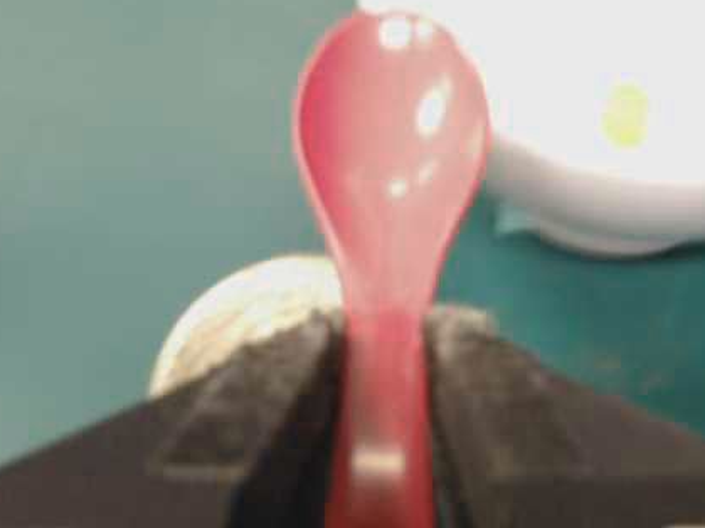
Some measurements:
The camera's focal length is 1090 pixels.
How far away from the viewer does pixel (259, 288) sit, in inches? 10.3 in
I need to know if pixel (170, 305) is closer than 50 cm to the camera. yes
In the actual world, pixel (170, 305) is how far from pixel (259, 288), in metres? 0.045 m
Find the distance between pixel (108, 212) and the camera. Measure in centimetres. 32.2 cm
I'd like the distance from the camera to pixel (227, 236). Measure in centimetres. 31.4 cm
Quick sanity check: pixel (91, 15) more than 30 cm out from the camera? yes
